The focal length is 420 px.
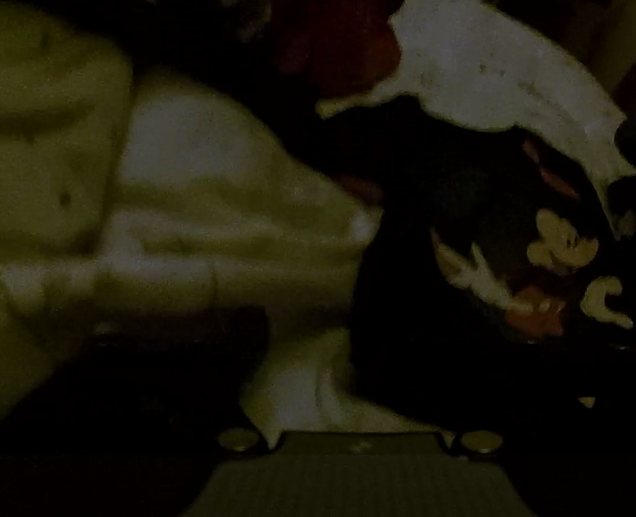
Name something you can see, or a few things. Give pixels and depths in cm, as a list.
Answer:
- white bed sheet (495, 73): 69.8 cm

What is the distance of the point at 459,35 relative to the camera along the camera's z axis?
781 millimetres

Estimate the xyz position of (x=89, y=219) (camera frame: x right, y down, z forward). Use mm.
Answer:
(-75, -11, 119)

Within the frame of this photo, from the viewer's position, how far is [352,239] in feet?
0.819

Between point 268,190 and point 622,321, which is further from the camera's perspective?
point 622,321

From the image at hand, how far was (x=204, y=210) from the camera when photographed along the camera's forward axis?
15.8 cm

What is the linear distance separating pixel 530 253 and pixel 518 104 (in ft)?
1.181

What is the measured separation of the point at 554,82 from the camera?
2.356 ft

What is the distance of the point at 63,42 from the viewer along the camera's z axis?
0.402ft

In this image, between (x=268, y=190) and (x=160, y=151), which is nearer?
(x=160, y=151)

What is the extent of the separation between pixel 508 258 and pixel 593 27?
2.241m

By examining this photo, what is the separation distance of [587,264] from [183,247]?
45.0cm

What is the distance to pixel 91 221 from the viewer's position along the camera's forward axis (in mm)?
119

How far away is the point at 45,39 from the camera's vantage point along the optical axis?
0.379 ft

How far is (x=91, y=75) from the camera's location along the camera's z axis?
0.429ft

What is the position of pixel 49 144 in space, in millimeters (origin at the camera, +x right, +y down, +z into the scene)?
(-90, -35, 111)

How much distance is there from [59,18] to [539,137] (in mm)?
605

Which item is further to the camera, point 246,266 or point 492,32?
point 492,32
